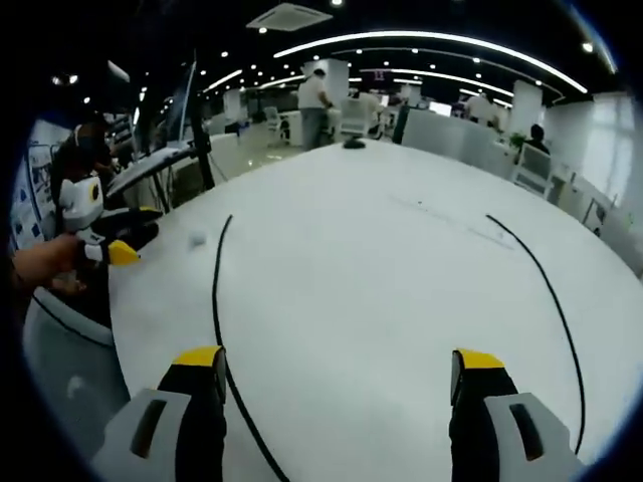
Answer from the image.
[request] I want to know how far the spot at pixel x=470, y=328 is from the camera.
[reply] Estimated at 0.20m.
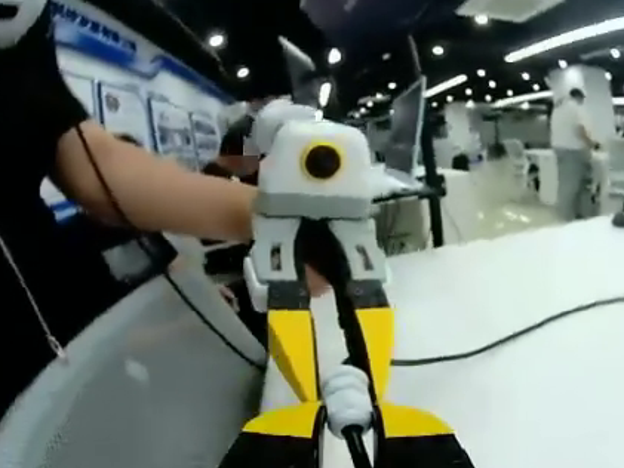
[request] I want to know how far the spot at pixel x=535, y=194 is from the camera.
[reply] Estimated at 3.97m.
